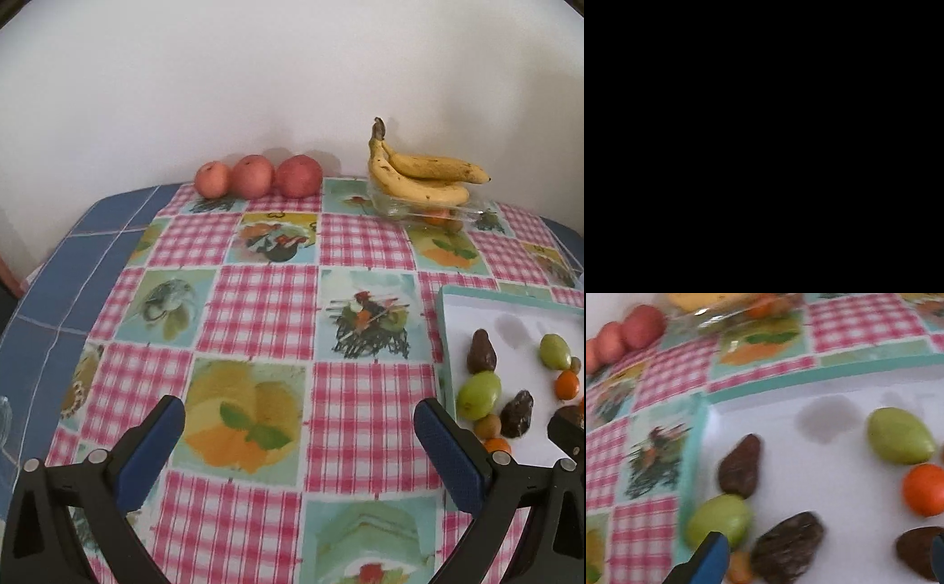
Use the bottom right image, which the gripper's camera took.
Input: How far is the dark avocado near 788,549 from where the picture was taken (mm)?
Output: about 163 mm
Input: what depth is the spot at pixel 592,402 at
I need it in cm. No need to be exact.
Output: about 42 cm
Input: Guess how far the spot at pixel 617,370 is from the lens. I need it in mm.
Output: about 452 mm
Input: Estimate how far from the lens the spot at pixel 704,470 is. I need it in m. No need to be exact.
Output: about 0.25 m
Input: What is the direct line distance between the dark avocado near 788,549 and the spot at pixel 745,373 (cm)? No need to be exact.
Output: about 20 cm
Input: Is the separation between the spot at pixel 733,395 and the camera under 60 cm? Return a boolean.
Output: true
